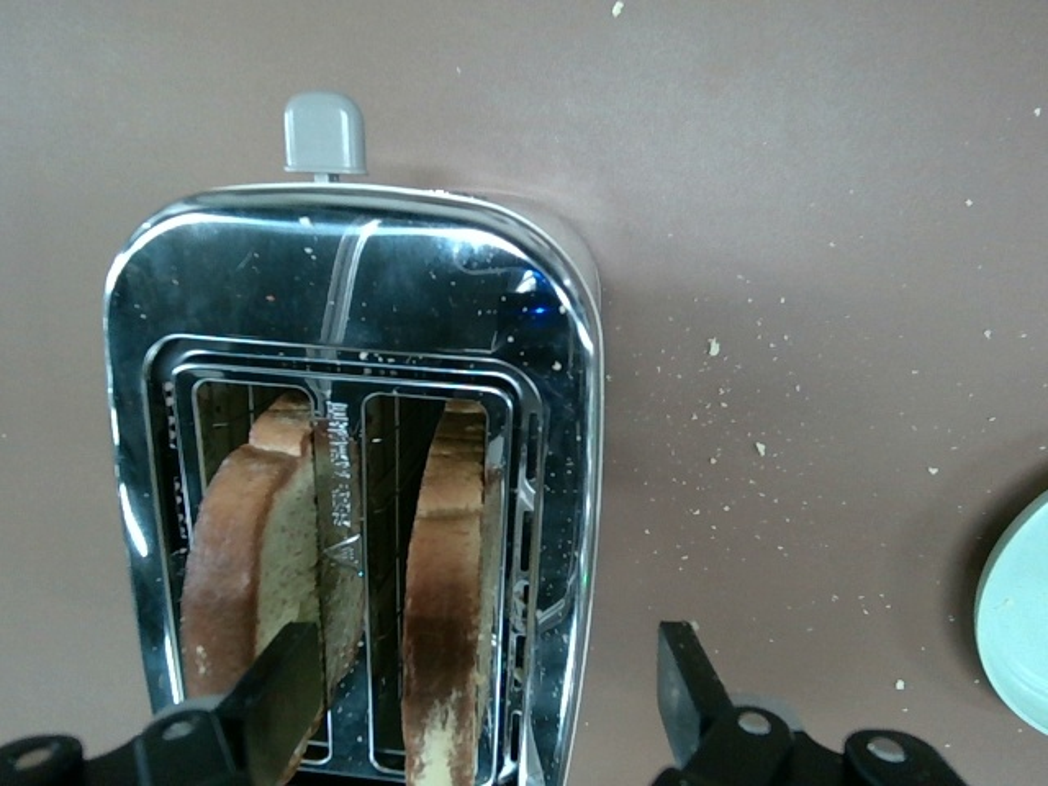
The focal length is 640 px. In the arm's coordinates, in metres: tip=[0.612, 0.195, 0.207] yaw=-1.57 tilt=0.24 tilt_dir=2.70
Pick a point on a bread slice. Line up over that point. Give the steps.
Bread slice: at (449, 605)
Spot straight below the gripper: (489, 640)
Gap right in the picture ≈ -0.008 m
Gap up in the picture ≈ 0.015 m
Picture right, in the arm's axes = (cos(yaw), sin(yaw)) = (cos(-1.57), sin(-1.57)) = (0.001, -1.000)
Picture up, in the arm's axes = (-sin(yaw), cos(yaw)) = (1.000, 0.001)
Move = gap right · picture right + gap up · picture up = -0.008 · (0.001, -1.000) + 0.015 · (1.000, 0.001) = (0.015, 0.008) m
Target = tip + move = (0.612, 0.195) + (0.015, 0.008) = (0.627, 0.203) m
Distance to move = √(0.015² + 0.008²) = 0.017 m
Lined up already (within 0.02 m)? 0.017 < 0.02, so yes
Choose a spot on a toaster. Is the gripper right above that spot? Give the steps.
Toaster: at (380, 302)
Spot straight below the gripper: (489, 640)
Gap right in the picture ≈ -0.032 m
Gap up in the picture ≈ 0.083 m
Picture right, in the arm's axes = (cos(yaw), sin(yaw)) = (cos(-1.57), sin(-1.57)) = (0.001, -1.000)
Picture up, in the arm's axes = (-sin(yaw), cos(yaw)) = (1.000, 0.001)
Move = gap right · picture right + gap up · picture up = -0.032 · (0.001, -1.000) + 0.083 · (1.000, 0.001) = (0.083, 0.032) m
Target = tip + move = (0.612, 0.195) + (0.083, 0.032) = (0.695, 0.227) m
Distance to move = √(0.083² + 0.032²) = 0.089 m
Lined up (within 0.02 m)? 0.089 ≥ 0.02, so no
